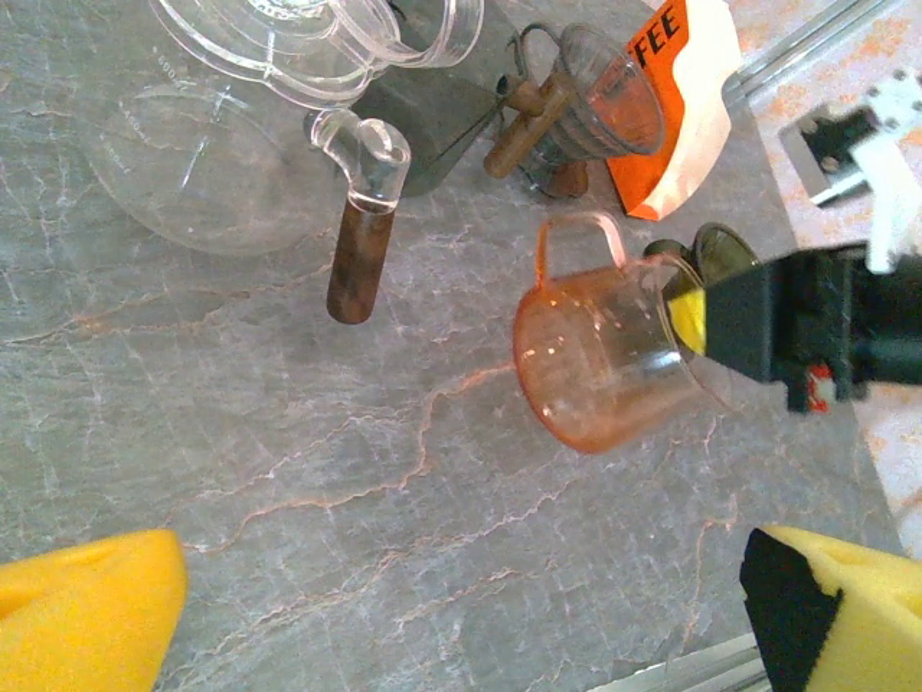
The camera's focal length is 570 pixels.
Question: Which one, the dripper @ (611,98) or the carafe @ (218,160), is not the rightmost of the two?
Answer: the carafe

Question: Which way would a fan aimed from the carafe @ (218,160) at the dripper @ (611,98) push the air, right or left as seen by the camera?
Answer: right

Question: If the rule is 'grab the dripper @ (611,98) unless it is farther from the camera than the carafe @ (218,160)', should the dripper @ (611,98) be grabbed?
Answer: no

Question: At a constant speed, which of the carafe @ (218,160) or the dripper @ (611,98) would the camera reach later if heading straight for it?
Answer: the dripper

